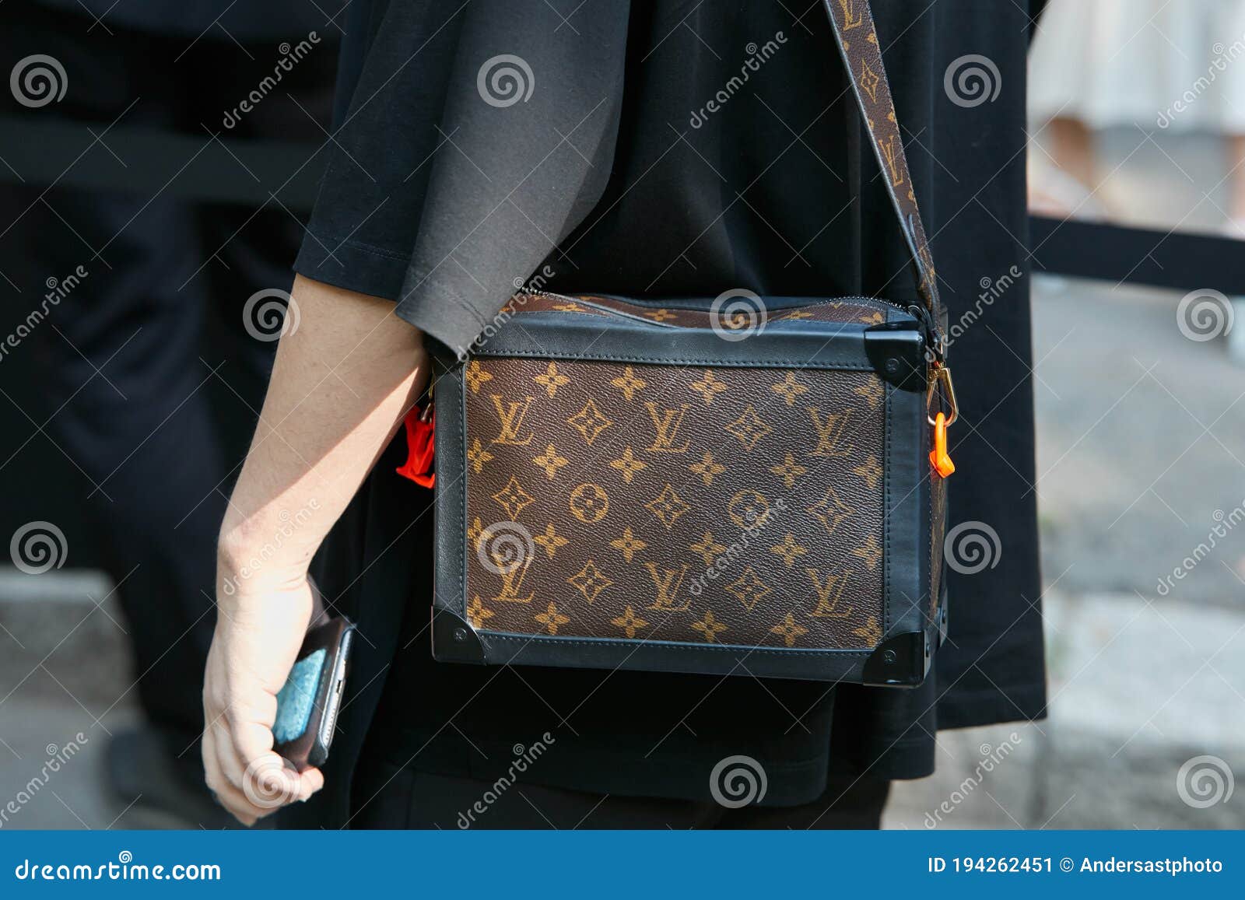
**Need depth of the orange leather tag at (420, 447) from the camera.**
roughly 0.927m

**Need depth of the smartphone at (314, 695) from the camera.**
roughly 0.940m

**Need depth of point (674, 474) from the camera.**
roughly 0.888m

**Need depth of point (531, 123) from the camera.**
roughly 0.851m

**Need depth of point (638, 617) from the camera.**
roughly 0.901m

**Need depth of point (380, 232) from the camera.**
roughly 0.871m

